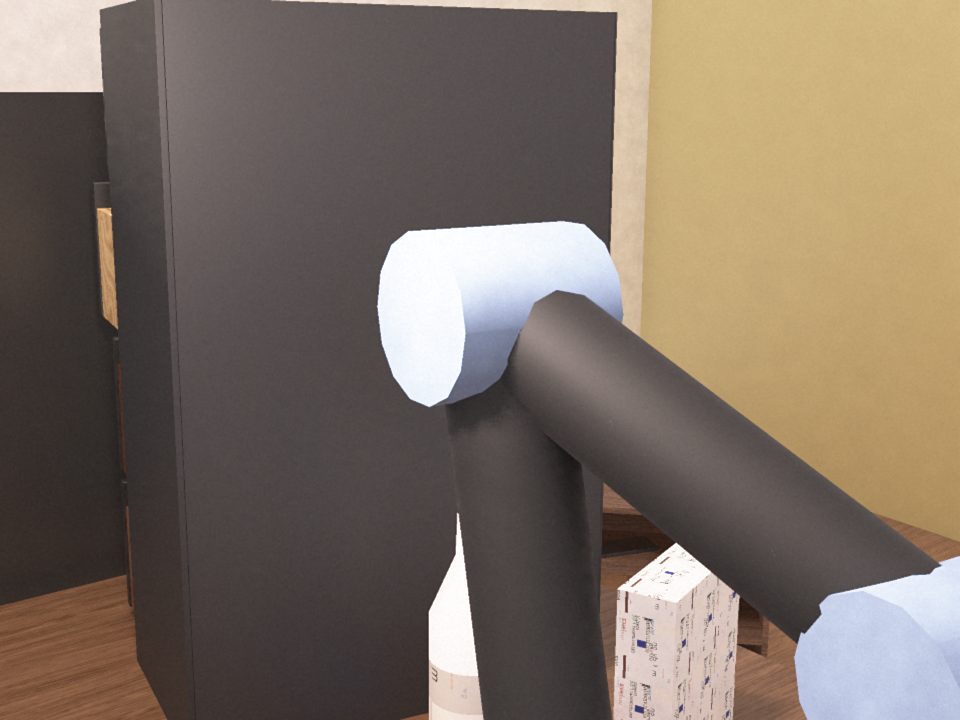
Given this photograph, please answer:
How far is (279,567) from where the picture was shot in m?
1.137

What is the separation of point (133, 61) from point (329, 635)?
0.549 meters

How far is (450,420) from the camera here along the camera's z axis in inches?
31.10

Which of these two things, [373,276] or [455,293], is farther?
[373,276]

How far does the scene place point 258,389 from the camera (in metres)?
1.094

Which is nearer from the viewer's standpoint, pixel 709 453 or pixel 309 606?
pixel 709 453

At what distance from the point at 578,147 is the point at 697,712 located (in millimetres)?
532

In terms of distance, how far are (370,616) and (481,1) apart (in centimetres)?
381.9

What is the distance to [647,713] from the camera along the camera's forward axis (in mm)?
1076

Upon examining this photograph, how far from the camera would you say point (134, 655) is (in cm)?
136.0

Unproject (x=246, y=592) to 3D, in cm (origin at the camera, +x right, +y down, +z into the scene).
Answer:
(-21.1, 21.0, 112.7)

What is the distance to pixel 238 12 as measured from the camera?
1.022 metres

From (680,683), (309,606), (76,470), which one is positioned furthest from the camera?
(76,470)

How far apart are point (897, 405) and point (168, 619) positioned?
368.8cm

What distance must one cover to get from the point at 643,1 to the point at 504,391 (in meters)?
4.654

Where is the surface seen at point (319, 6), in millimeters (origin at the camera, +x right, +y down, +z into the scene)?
(-135, -297, 1051)

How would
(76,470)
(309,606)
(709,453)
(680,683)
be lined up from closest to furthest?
(709,453) < (680,683) < (309,606) < (76,470)

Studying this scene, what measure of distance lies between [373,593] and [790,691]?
450mm

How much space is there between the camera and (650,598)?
3.455 ft

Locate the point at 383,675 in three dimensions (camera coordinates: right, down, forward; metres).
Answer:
(-0.093, 0.305, 1.209)

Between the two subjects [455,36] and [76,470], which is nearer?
[455,36]

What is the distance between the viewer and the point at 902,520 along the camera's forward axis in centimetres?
445.3

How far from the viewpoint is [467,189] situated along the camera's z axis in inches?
45.12
